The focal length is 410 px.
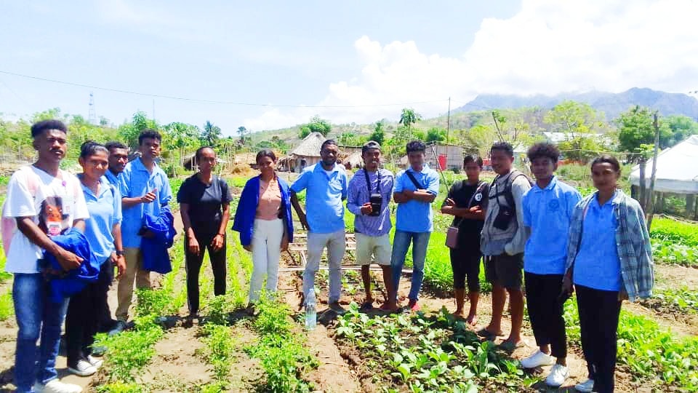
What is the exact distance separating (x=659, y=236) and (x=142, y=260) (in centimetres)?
1291

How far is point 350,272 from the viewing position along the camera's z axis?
23.0 ft

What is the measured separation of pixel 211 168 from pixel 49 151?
1614mm

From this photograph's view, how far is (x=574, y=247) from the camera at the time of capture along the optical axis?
3.24m

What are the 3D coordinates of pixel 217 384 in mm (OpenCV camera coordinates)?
(-930, 1332, 2908)

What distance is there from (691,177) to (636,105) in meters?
33.2

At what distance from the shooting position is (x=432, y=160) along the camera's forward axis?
40.4 metres

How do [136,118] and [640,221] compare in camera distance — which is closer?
[640,221]

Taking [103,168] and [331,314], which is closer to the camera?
[103,168]

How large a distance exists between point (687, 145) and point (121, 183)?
78.3ft

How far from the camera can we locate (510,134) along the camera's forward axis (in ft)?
178

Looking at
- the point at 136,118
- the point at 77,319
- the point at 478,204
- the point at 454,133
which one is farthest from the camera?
the point at 454,133

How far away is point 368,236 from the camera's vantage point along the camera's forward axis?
4.91 metres

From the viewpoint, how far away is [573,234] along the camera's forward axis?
3.26 meters

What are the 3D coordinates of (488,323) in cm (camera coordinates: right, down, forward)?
(165, 151, 487)

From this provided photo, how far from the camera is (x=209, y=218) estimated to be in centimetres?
446

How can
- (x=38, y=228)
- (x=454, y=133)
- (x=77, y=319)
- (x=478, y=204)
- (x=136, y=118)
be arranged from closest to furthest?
(x=38, y=228) < (x=77, y=319) < (x=478, y=204) < (x=136, y=118) < (x=454, y=133)

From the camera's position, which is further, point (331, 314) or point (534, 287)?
point (331, 314)

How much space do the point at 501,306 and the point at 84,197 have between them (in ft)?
13.3

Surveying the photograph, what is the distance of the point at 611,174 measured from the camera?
3.06 metres

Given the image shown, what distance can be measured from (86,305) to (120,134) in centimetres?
5692

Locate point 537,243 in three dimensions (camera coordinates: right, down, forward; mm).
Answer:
(1602, 398, 3482)

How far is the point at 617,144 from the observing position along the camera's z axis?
44.5 meters
